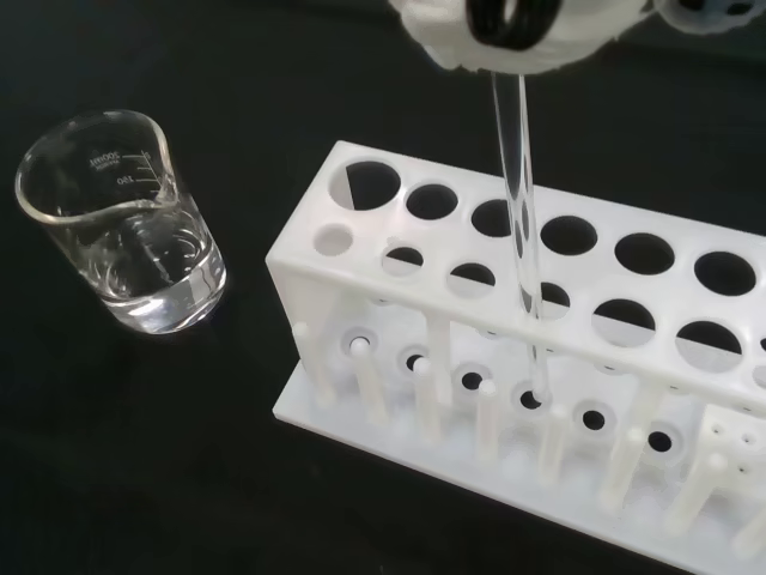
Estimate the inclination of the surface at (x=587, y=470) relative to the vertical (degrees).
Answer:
Roughly 89 deg
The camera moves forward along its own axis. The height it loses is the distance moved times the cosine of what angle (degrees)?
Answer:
Roughly 36 deg
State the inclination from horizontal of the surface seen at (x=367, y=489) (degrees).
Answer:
Roughly 0 deg
